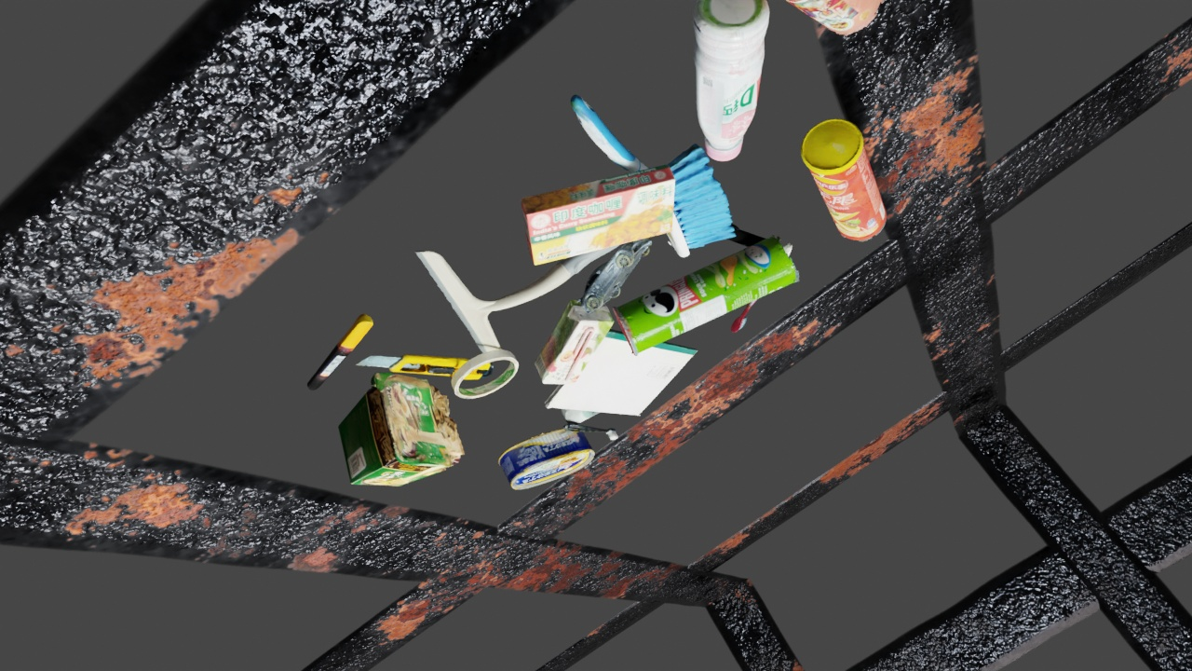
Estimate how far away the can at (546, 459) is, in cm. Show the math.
Edges: (504, 474), (589, 442)
Actual span across the view ≈ 14.0 cm
Apparent span = sqrt((589 - 504)^2 + (474 - 442)^2) = 91 px
Focal length ≈ 850 px
Depth = focal length * actual span / apparent span = 850 * 14.0 / 91 = 130.8 cm
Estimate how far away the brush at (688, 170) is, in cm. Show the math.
Edges: (575, 95), (692, 249)
Actual span across the view ≈ 20.8 cm
Apparent span = sqrt((692 - 575)^2 + (249 - 95)^2) = 193 px
Depth = focal length * actual span / apparent span = 850 * 20.8 / 193 = 91.6 cm
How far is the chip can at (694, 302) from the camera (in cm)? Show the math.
Edges: (611, 329), (791, 246)
Actual span across the view ≈ 25.9 cm
Apparent span = sqrt((791 - 611)^2 + (329 - 246)^2) = 198 px
Depth = focal length * actual span / apparent span = 850 * 25.9 / 198 = 111.2 cm
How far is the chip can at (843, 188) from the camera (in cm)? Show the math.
Edges: (819, 122), (876, 235)
Actual span across the view ≈ 16.1 cm
Apparent span = sqrt((876 - 819)^2 + (235 - 122)^2) = 127 px
Depth = focal length * actual span / apparent span = 850 * 16.1 / 127 = 107.8 cm
